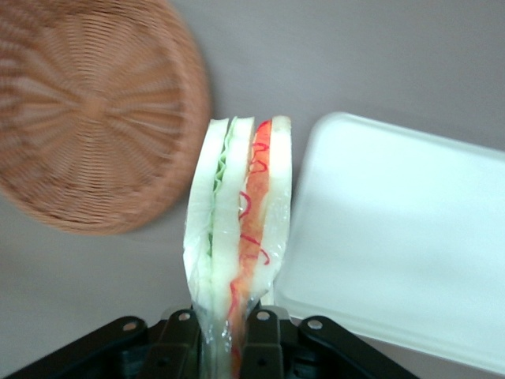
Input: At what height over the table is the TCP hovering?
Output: 8.9 in
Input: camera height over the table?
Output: 14.8 in
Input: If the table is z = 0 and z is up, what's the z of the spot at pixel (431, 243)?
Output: 0.0 in
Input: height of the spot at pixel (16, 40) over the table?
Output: 0.8 in
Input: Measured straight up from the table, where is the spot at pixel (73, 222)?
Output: 1.8 in
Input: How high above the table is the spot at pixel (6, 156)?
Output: 1.2 in
